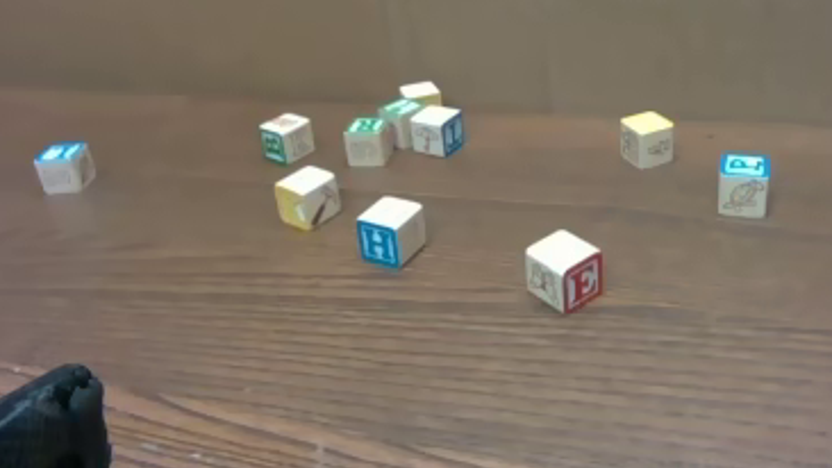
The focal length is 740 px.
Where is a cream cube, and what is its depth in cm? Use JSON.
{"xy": [389, 223], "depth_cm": 44.6}
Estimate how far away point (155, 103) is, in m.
0.761
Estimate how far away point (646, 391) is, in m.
0.345
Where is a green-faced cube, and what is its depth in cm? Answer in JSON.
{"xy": [369, 137], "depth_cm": 57.4}
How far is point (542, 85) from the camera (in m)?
0.654
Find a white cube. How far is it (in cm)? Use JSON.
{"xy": [67, 162], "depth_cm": 57.3}
